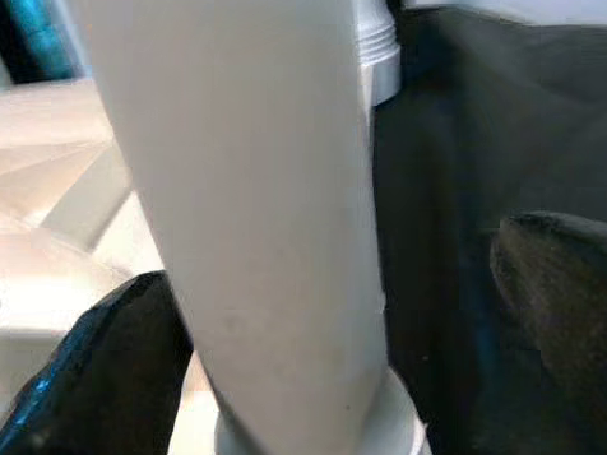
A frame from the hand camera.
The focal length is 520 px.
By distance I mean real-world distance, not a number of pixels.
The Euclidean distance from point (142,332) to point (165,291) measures 1cm.
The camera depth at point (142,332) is 8cm.
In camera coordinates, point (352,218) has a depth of 7cm.
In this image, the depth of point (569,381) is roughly 8cm.
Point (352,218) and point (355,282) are 1cm apart.
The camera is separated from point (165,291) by 9cm.
